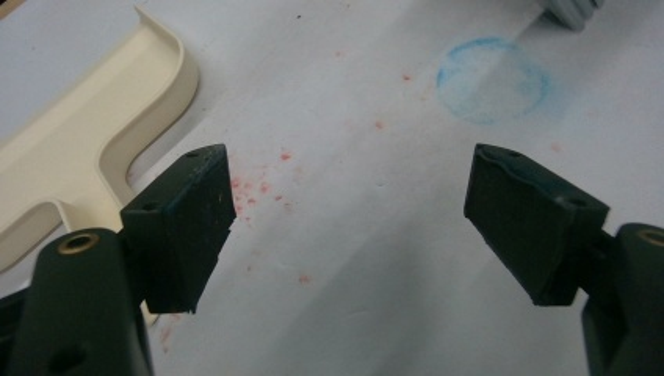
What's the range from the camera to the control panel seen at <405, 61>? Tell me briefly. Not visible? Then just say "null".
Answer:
null
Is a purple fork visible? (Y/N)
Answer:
N
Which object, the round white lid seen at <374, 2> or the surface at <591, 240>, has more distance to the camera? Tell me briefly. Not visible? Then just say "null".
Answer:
null
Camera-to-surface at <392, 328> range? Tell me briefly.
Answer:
The depth is 4.7 inches.
